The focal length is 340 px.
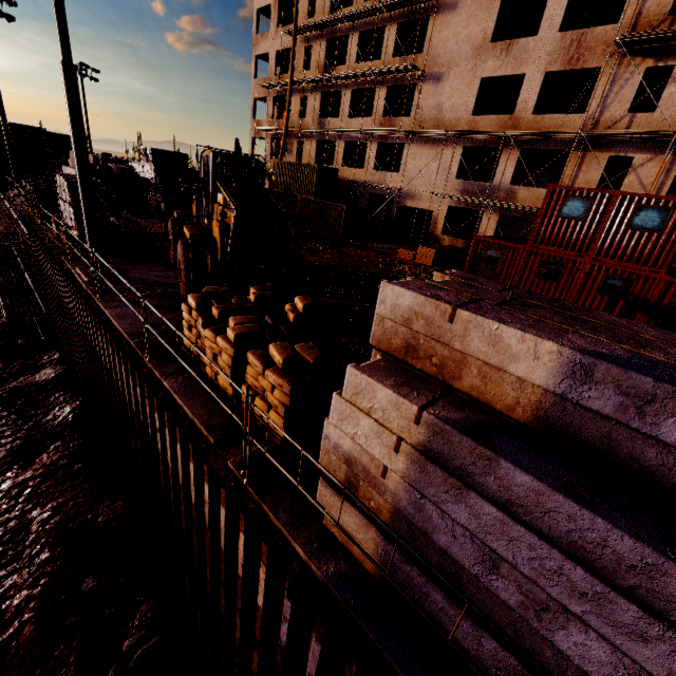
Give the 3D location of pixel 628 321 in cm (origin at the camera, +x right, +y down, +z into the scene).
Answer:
(306, -17, 355)

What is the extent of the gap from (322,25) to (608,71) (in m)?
23.6

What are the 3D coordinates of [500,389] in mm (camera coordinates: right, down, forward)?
(1423, 450, 2967)

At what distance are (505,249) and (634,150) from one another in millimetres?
9950

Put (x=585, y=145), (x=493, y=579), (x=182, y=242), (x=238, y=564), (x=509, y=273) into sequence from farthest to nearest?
(x=585, y=145), (x=509, y=273), (x=182, y=242), (x=238, y=564), (x=493, y=579)

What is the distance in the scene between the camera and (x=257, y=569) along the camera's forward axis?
460 cm

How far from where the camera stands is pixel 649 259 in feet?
41.7

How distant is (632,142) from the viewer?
705 inches

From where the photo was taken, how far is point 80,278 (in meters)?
10.8

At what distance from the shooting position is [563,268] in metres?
14.6

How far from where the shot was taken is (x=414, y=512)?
311 centimetres

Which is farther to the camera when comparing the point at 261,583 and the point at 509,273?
the point at 509,273

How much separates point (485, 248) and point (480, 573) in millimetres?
16612

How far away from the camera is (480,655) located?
286 cm

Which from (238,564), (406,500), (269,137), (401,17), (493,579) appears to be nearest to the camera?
(493,579)

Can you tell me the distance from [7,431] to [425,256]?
21797mm

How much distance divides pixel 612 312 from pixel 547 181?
19169 mm

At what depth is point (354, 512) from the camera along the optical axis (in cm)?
366

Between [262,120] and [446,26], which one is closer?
[446,26]

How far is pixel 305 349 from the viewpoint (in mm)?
5574

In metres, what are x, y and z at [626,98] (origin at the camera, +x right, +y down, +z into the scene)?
(15.29, -12.66, 17.89)

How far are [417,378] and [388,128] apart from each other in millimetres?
28357

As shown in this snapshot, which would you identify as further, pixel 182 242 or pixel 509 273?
pixel 509 273
